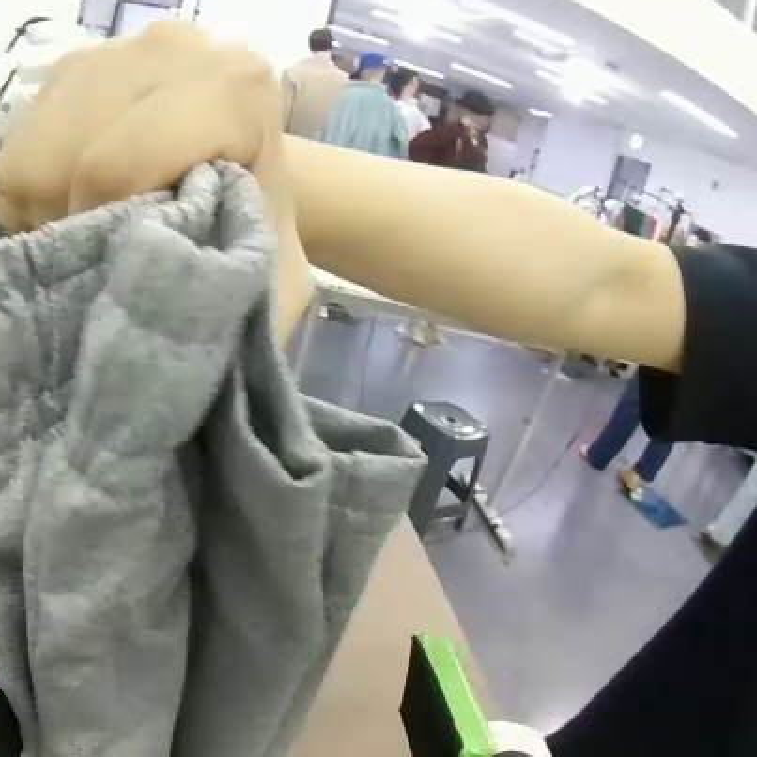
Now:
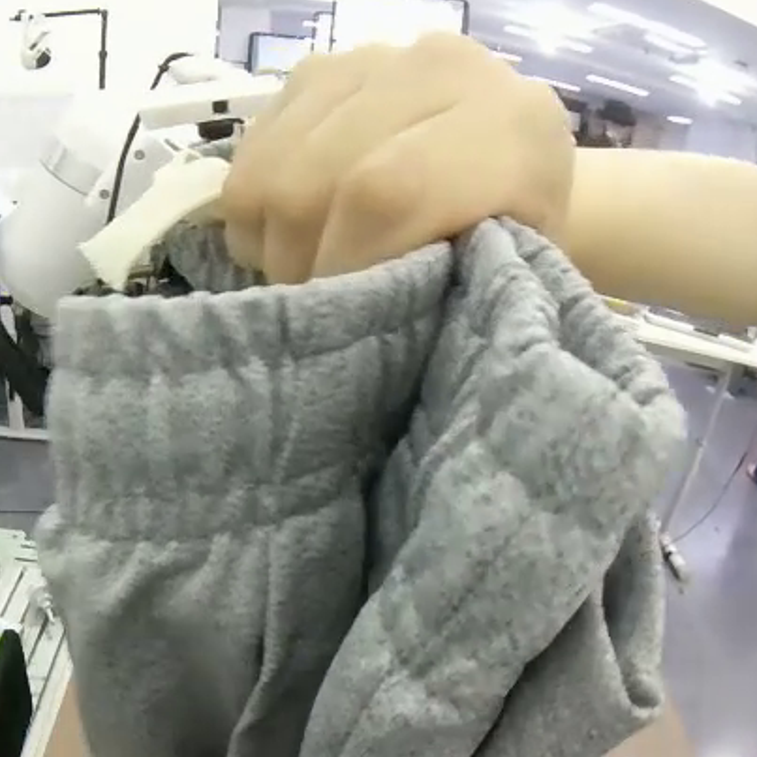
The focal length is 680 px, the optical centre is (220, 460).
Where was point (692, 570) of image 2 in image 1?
[518, 543]
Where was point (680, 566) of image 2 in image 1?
[506, 539]
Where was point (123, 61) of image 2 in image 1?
out of view
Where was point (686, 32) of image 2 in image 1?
[557, 31]
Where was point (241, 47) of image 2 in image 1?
[107, 13]
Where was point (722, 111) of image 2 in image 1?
[584, 109]
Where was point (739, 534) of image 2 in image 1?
[570, 510]
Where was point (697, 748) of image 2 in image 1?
[525, 714]
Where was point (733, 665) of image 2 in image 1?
[561, 636]
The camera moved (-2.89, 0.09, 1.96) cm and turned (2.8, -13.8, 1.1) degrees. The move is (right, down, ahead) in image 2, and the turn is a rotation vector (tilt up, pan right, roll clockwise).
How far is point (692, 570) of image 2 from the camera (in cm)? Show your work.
Match in image 1: (518, 543)
Lens distortion: too large to triangulate
Depth ≈ 210.0 cm
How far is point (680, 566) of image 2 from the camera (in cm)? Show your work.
Match in image 1: (506, 539)
Lens distortion: too large to triangulate
Depth ≈ 209.9 cm
